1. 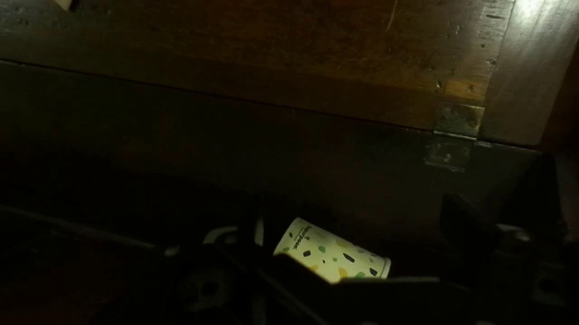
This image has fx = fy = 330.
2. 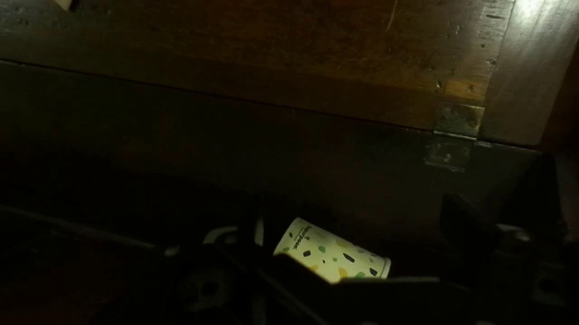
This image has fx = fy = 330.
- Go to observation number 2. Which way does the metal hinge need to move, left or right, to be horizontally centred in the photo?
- left
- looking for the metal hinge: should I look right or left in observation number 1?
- right
